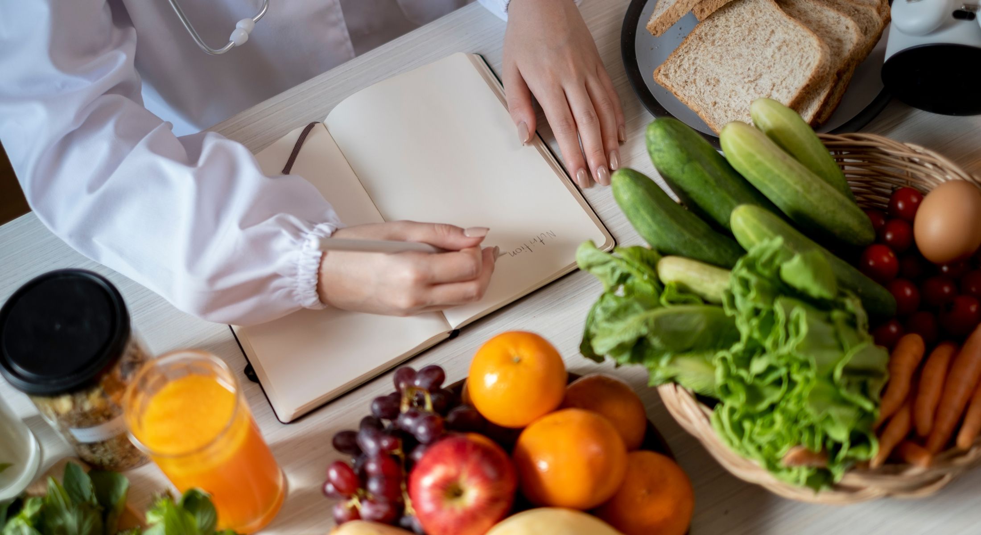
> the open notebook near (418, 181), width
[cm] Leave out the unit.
25.5
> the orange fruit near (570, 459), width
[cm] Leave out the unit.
7.0
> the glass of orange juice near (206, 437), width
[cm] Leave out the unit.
7.3
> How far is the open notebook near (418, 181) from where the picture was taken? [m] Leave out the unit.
0.848
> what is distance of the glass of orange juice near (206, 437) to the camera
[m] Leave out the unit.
0.608
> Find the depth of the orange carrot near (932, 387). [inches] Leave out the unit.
22.4
